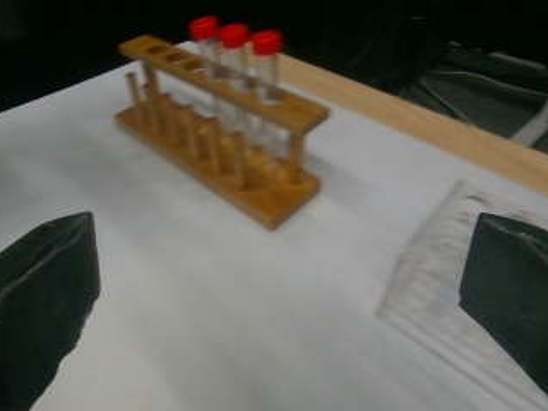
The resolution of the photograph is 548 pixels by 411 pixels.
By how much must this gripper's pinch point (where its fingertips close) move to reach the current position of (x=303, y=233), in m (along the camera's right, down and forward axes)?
(0.025, 0.017, 0.196)

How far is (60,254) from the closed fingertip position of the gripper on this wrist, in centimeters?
6.0

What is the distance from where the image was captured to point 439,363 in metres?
0.237

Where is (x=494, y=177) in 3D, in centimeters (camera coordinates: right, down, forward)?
(20.2, -2.6, 36.3)

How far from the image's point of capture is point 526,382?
22.7 centimetres

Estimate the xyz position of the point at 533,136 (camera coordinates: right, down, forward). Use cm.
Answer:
(92.7, -25.0, 141.8)

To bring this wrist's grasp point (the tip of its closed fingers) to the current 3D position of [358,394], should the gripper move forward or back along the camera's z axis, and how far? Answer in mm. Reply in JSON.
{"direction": "forward", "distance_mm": 110}

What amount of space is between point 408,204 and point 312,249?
0.329 ft

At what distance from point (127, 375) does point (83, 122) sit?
0.320m

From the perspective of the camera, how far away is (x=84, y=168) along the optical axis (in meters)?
0.365

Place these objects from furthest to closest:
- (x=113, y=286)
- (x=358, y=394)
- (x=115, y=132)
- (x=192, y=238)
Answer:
(x=115, y=132) → (x=192, y=238) → (x=113, y=286) → (x=358, y=394)

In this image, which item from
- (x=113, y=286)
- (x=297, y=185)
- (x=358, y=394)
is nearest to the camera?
(x=358, y=394)

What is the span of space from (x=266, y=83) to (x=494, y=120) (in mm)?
1556

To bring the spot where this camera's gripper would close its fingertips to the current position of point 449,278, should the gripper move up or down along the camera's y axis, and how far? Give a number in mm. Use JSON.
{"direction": "down", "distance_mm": 31}

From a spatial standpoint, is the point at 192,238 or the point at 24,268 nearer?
the point at 24,268

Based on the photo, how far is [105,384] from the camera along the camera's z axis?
0.718 feet

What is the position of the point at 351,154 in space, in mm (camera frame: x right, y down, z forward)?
(77, -51, 384)

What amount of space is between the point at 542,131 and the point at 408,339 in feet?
5.009

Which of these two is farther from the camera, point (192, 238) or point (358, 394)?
point (192, 238)

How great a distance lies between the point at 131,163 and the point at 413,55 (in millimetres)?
1548

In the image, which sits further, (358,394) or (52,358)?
(358,394)

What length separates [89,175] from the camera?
1.173 ft

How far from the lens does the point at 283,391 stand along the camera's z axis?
22.2 centimetres

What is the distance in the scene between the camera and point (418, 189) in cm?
35.0

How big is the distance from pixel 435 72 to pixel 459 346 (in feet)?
6.066

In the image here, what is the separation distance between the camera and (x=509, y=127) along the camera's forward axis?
1.512m

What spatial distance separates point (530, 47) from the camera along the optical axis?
181.0cm
